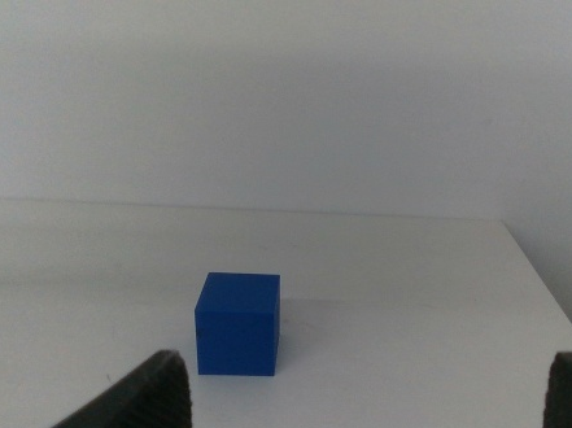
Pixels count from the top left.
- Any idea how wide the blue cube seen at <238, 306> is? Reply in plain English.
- roughly 5.3 cm
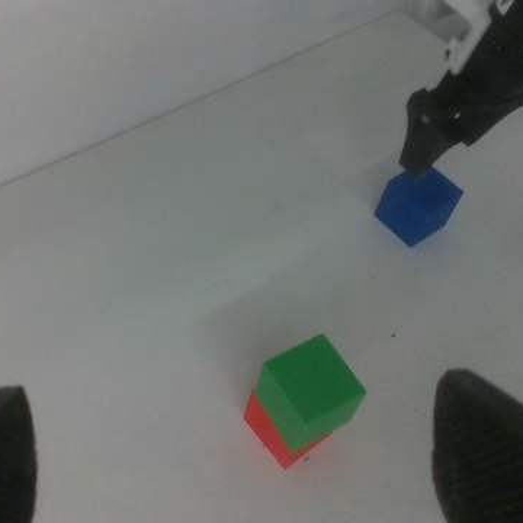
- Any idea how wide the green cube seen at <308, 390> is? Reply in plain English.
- roughly 6.5 cm
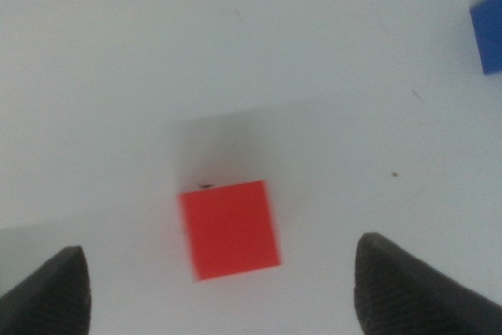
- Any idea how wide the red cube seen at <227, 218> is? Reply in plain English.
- roughly 4.8 cm
